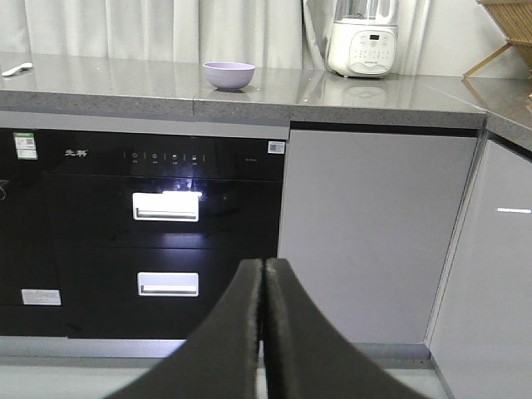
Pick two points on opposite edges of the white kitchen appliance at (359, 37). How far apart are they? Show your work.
Actual size ≈ 21.0 cm
Edge pixels: (330, 37), (395, 39)
Size in the image = √((395 - 330)² + (39 - 37)²) = 65 px
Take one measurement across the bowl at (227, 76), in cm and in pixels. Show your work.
Actual size ≈ 11.2 cm
Edge pixels: (206, 76), (252, 76)
Size in the image = 252 - 206 = 46 px
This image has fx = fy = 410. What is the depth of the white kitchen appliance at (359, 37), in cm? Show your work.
Distance = focal length · actual size / size in the image = 410 · 21.0 / 65 = 132.5 cm
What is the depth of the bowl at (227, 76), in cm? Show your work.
Distance = focal length · actual size / size in the image = 410 · 11.2 / 46 = 99.8 cm
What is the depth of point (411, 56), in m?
1.500
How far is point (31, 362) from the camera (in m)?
1.239
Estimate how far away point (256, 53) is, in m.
1.507
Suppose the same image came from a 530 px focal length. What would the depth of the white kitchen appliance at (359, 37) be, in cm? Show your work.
Distance = focal length · actual size / size in the image = 530 · 21.0 / 65 = 171.2 cm
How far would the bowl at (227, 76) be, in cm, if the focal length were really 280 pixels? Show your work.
Distance = focal length · actual size / size in the image = 280 · 11.2 / 46 = 68.2 cm
